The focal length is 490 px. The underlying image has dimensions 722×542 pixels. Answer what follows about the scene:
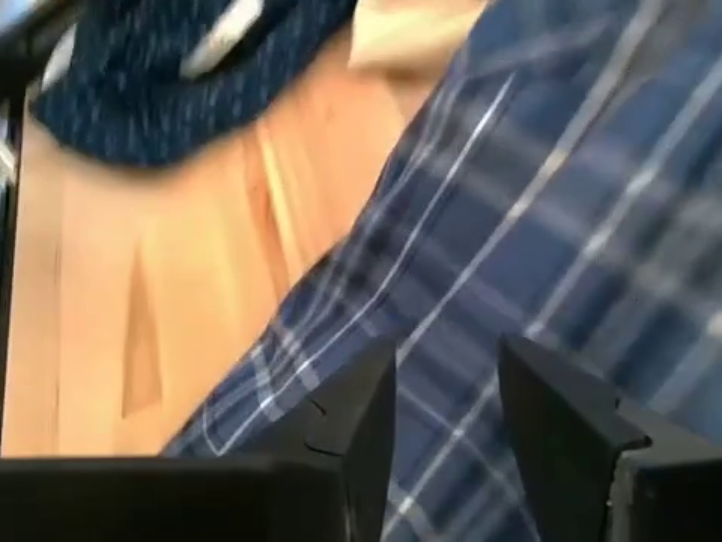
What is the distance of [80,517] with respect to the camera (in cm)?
3.7

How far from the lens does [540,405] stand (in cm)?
7.9

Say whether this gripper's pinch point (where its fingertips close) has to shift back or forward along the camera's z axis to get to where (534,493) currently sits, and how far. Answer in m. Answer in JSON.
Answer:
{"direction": "back", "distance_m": 0.025}

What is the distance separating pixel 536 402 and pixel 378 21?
258 millimetres

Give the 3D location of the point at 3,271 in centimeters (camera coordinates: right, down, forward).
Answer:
(-27.5, 0.1, 40.1)

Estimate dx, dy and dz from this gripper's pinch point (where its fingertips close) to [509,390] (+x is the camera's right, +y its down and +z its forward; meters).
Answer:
(0.009, 0.005, -0.014)

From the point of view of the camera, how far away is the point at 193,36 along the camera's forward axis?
32.5 cm

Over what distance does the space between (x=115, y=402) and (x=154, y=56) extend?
0.743 ft

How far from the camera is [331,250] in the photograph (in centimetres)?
26.3

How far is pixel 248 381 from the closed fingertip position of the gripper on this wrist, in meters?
0.169

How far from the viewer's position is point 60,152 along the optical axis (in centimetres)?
42.3

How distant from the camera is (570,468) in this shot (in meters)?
0.068

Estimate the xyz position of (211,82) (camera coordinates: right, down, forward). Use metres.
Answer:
(-0.097, -0.124, 0.329)

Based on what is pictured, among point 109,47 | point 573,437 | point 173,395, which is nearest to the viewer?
point 573,437

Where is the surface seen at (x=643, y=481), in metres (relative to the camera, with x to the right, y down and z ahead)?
(0.031, 0.023, 0.051)

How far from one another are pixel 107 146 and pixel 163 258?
0.351ft

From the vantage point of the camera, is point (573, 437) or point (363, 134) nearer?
point (573, 437)

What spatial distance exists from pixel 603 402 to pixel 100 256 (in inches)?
14.09

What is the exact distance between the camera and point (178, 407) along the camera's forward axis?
0.276 meters

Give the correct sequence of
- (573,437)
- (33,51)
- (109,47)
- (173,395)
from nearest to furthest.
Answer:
(573,437) → (173,395) → (109,47) → (33,51)

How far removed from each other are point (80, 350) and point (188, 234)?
10.4 centimetres

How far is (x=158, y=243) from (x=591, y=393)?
1.017ft

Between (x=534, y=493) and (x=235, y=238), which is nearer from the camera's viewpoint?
(x=534, y=493)

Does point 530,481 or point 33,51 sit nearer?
point 530,481

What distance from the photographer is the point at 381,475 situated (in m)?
0.085

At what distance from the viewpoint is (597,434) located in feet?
0.199

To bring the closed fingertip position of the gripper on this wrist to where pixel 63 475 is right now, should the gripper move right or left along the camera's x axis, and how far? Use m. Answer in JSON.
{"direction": "left", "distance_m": 0.042}
